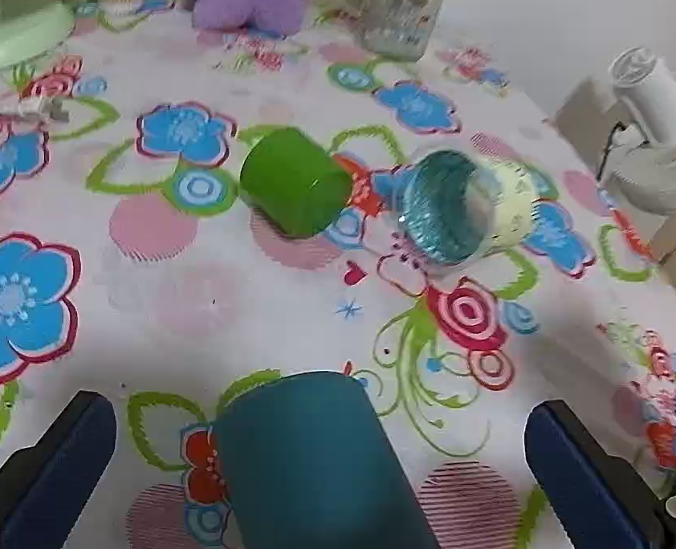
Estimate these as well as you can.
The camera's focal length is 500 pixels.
[INFO] 3D dist point <645, 53> to point <467, 477>: 70.4 cm
[INFO] point <100, 166>/point <201, 351> farther from lens: Point <100, 166>
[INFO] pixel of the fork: Fork not visible
[INFO] pixel of the green cup: <297, 180>
[INFO] table position in the image: <169, 281>
